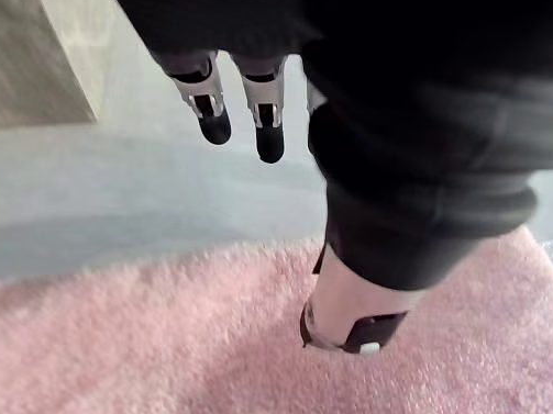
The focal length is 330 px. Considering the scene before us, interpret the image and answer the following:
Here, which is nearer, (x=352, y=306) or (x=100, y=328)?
(x=352, y=306)

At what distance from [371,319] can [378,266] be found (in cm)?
2.2

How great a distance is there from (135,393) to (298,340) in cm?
6.3

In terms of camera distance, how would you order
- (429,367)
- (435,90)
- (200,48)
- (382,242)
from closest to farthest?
(435,90), (382,242), (200,48), (429,367)

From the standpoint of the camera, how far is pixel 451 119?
0.159ft

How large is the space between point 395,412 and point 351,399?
0.016 meters

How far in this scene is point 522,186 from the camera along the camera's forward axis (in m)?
0.059

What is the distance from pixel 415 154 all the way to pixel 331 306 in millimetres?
58

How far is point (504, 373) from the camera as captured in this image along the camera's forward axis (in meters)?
0.124

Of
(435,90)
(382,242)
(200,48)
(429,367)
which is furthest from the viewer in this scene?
(429,367)

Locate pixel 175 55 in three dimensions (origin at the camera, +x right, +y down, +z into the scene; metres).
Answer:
(-0.031, -0.047, 0.106)

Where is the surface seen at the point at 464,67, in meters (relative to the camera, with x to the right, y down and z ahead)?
(0.027, -0.020, 0.044)

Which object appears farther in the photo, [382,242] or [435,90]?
[382,242]

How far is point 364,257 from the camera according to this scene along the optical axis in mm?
76

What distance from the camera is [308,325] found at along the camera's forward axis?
0.381 feet

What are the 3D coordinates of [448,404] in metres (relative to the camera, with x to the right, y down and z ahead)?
(0.064, 0.073, 0.119)

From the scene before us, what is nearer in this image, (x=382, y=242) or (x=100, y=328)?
(x=382, y=242)

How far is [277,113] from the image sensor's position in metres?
0.177

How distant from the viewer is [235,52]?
0.093 m

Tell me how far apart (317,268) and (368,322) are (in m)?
0.067

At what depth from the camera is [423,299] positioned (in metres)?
0.142

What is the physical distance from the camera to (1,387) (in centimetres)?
13.7
